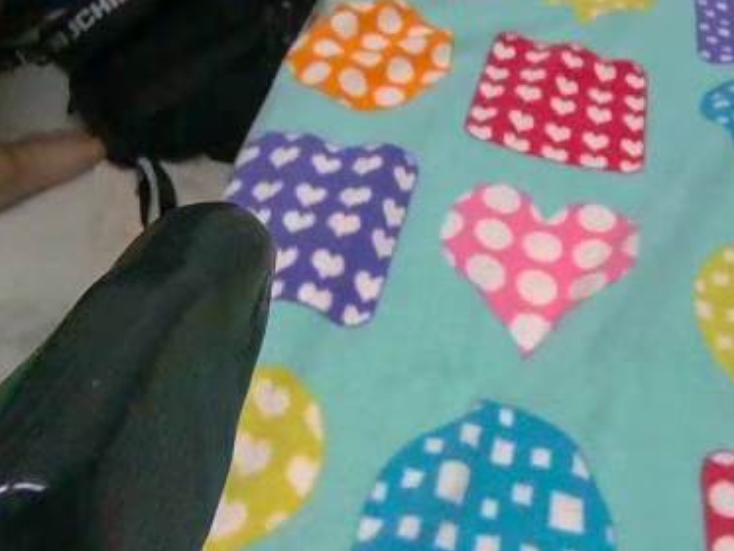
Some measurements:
**What is the true 3D distance from the point at column 689, row 115 to the point at column 231, row 304?
A: 58 centimeters B: 41 centimeters C: 82 centimeters**
A

**How far away from the viewer does the point at column 274, row 437 sit?
A: 40 centimeters B: 110 centimeters C: 66 centimeters**
A

**depth from camera for the point at column 388, row 388
A: 42 centimeters B: 20 centimeters**
A

**Check the photo: how much farther is the point at column 42, row 183 than the point at column 538, row 414?
A: 58 centimeters B: 33 centimeters**
A

**Depth estimate for the point at column 689, row 115, please.
A: 32 centimeters B: 59 centimeters**
B

**distance from camera to the point at column 95, row 65?
A: 106 centimeters B: 51 centimeters**
A

**How far from the camera would you say the point at column 231, row 304 is?
A: 17 centimeters B: 34 centimeters C: 9 centimeters**
C

